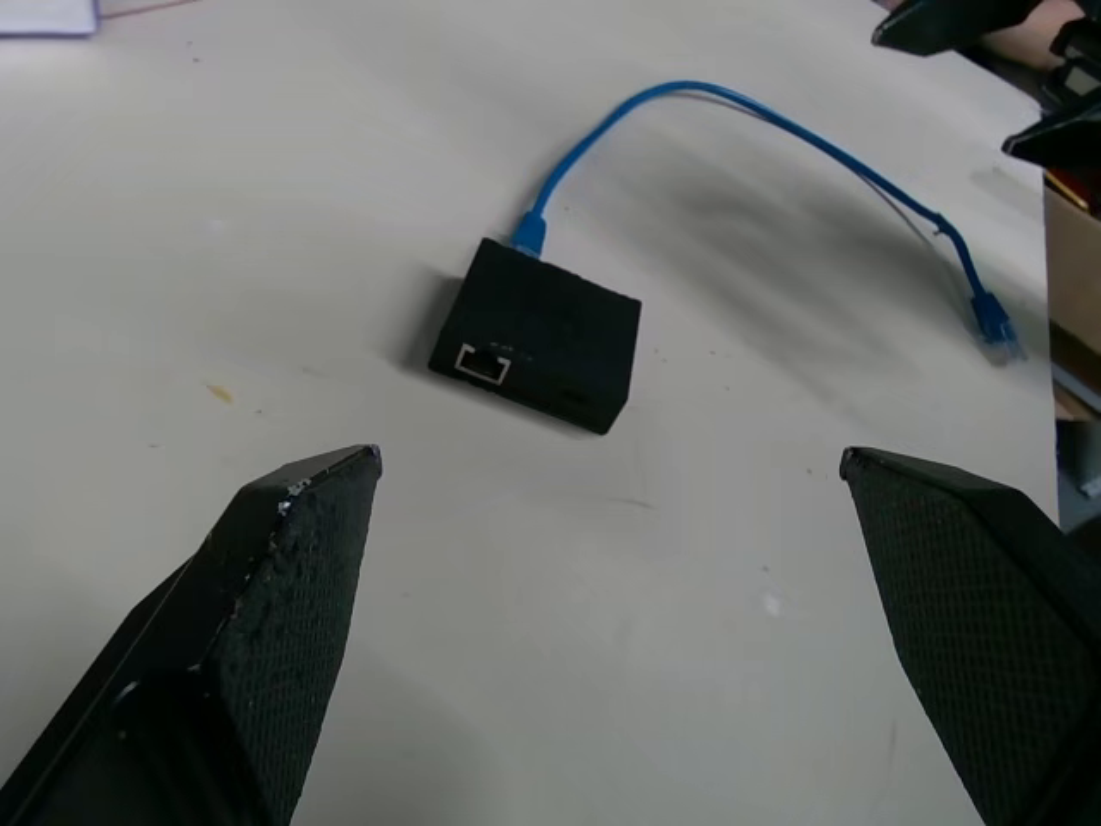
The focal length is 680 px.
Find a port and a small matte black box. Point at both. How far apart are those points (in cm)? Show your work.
Port: at (484, 365), depth ~ 18.6 cm
Small matte black box: at (534, 334), depth ~ 19.0 cm
Offset in the image plane ~ 1.6 cm
Depth offset = 19.0 - 18.6 = 0.4 cm
Distance = sqrt(offset in the image plane**2 + depth offset**2) = sqrt(1.6**2 + 0.4**2) = 1.6 cm
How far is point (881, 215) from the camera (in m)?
0.357
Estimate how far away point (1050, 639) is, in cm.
6.1
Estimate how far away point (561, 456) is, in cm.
18.7
